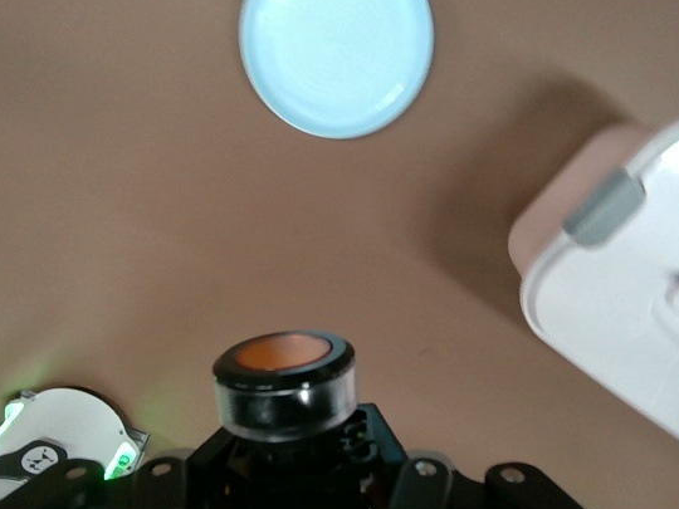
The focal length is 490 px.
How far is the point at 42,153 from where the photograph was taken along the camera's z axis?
544mm

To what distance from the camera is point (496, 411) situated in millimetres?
676

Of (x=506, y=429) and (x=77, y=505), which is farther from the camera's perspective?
(x=506, y=429)

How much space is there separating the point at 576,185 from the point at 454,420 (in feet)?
1.230

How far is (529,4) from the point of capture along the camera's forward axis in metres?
0.480

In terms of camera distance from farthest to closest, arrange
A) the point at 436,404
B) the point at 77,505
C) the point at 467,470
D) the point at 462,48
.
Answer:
1. the point at 467,470
2. the point at 436,404
3. the point at 462,48
4. the point at 77,505

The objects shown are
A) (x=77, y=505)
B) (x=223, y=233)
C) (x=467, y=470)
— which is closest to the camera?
(x=77, y=505)

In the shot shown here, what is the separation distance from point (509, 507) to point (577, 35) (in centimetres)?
51.7

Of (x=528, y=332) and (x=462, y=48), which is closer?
(x=462, y=48)

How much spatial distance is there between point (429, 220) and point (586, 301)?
7.75 inches

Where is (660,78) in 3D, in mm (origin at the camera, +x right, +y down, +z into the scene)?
(334, -183, 504)

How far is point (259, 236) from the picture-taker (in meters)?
0.579

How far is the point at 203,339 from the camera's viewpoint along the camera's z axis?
25.08 inches

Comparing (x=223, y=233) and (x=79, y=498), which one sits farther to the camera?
(x=223, y=233)

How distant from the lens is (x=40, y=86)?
51.6 centimetres

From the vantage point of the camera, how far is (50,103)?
1.716ft

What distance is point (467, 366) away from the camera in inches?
25.48

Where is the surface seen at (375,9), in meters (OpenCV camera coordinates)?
(0.035, -0.241, 0.479)

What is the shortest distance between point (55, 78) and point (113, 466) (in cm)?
50.5

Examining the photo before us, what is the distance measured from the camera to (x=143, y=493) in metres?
0.102

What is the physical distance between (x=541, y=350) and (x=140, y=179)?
541 mm

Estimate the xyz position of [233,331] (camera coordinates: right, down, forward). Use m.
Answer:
(-0.138, 0.099, 0.631)

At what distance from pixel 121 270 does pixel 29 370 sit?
0.217 m
